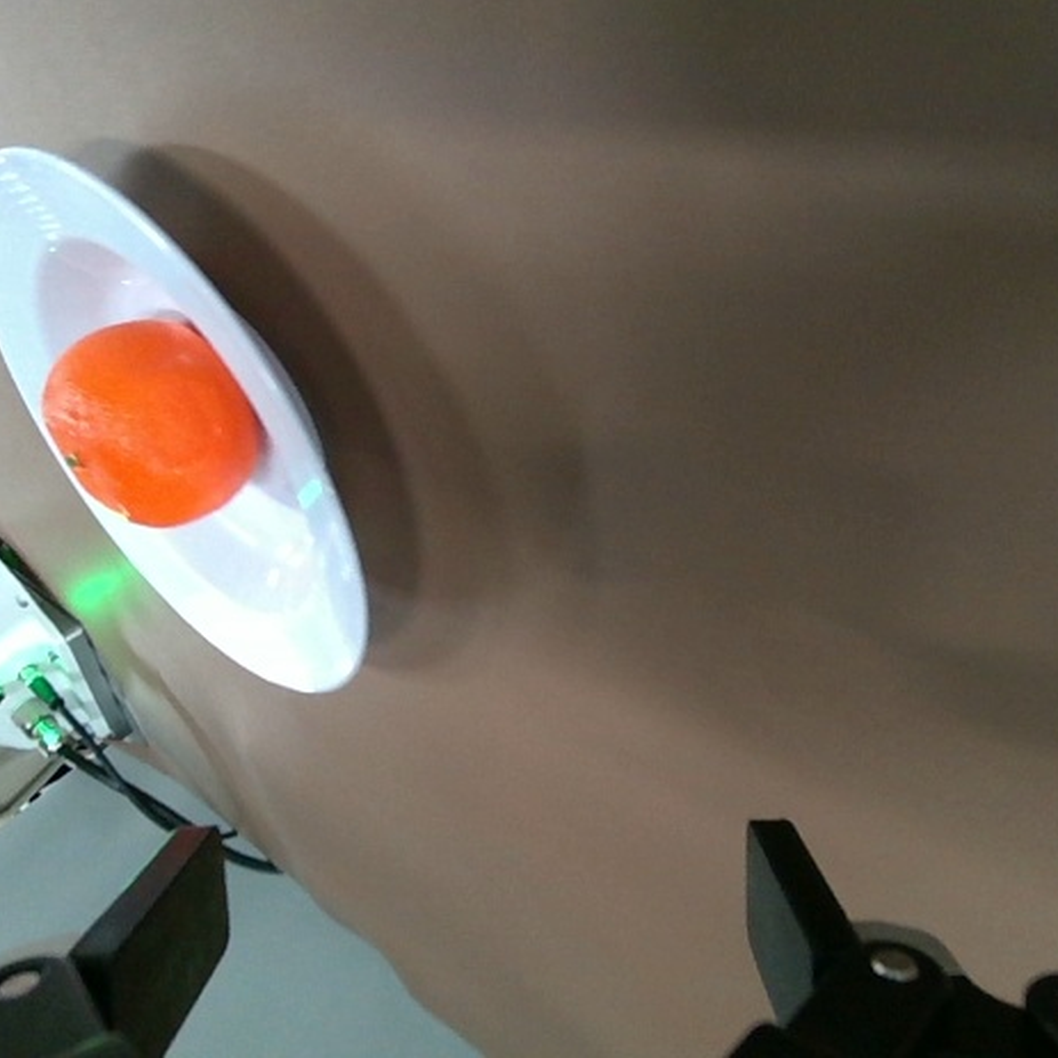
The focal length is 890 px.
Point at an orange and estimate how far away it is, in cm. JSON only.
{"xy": [154, 417], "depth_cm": 28.1}
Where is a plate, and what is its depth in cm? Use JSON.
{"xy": [305, 624], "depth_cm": 33.5}
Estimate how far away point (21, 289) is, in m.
0.320
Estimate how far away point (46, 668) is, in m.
0.738
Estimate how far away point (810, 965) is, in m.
0.114
